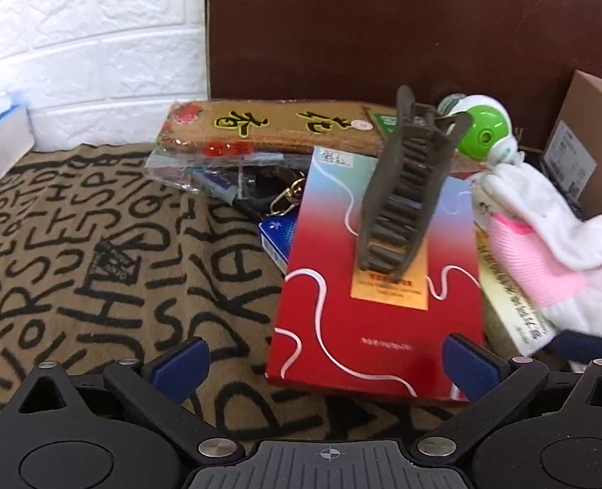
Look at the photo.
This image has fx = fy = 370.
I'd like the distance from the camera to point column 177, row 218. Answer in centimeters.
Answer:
27cm
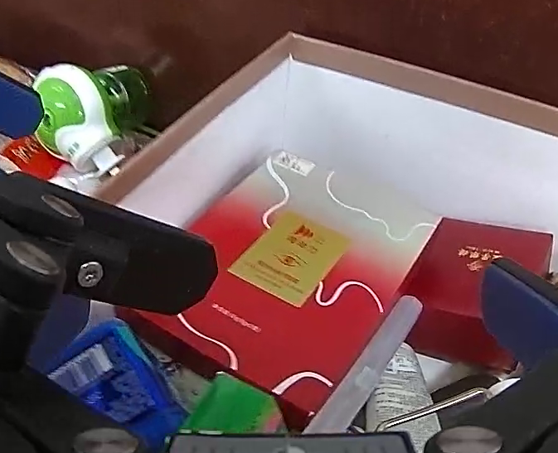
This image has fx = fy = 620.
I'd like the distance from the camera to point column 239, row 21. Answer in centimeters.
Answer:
37cm
